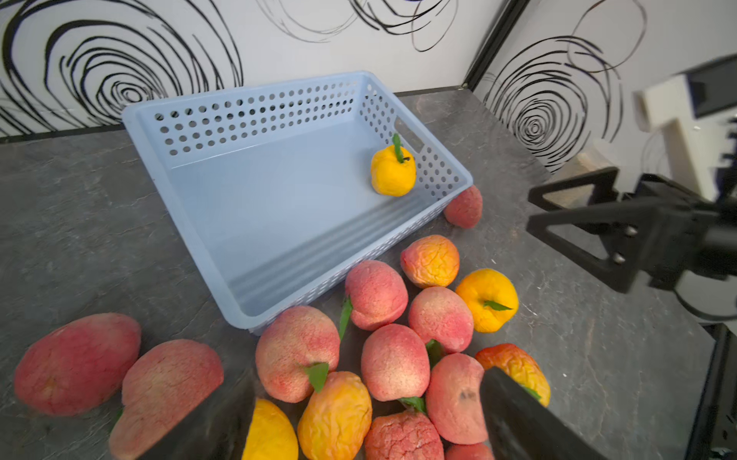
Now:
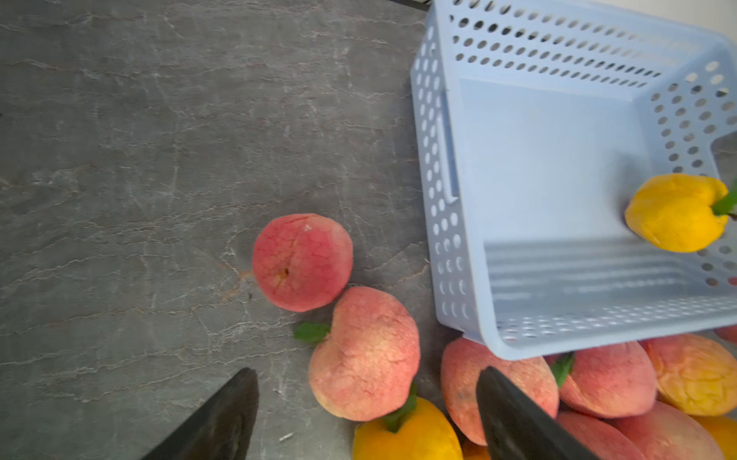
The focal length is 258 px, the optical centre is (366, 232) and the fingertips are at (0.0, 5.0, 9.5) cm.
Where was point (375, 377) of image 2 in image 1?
[162, 406]
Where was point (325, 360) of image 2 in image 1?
[117, 425]
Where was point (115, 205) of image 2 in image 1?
out of view
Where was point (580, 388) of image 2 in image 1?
[360, 312]
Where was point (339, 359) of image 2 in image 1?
[127, 414]
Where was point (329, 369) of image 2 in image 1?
[120, 428]
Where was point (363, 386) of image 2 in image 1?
[153, 419]
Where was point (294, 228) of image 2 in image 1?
[50, 340]
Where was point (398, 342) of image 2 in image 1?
[179, 368]
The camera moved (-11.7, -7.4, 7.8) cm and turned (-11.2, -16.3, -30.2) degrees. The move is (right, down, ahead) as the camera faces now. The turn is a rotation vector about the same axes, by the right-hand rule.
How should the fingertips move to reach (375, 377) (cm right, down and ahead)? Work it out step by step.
Match in image 1: (162, 406)
Lens distortion: small
Without the rotation = (162, 406) rotated by (11.2, 16.3, 30.2) degrees = (235, 242)
Parallax in x = 235 - 375 = -140 px
Pixels from centre = 235 - 366 = -131 px
Depth = (focal length × move right - pixels from centre × move ahead) / parallax = (258 × (-11.7) - (-131) × 7.8) / (-140) = (-3018.6 - (-1021.8)) / (-140) = -1996.8 / (-140) = 14.3 cm
Right of the camera ≈ 0.5 cm
Down from the camera ≈ 7.6 cm
Offset = (right, down, depth) - fingertips = (0.5, 7.6, 14.3) - (0.0, 5.0, 9.5) = (0.5, 2.6, 4.8) cm
Between the fingers? no
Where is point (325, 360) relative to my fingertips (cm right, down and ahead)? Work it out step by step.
Match in image 1: (117, 425)
Lens distortion: small
Without the rotation = (117, 425) rotated by (11.2, 16.3, 30.2) degrees = (206, 236)
Parallax in y = 236 - 360 = -124 px
Pixels from centre = 236 - 232 = 4 px
Depth = (focal length × move down - pixels from centre × move ahead) / parallax = (258 × (-7.4) - 4 × 7.8) / (-124) = (-1909.2 - 31.2) / (-124) = -1940.4 / (-124) = 15.6 cm
Right of the camera ≈ -2.5 cm
Down from the camera ≈ 7.3 cm
Offset = (right, down, depth) - fingertips = (-2.5, 7.3, 15.6) - (0.0, 5.0, 9.5) = (-2.5, 2.3, 6.1) cm
Between the fingers? no
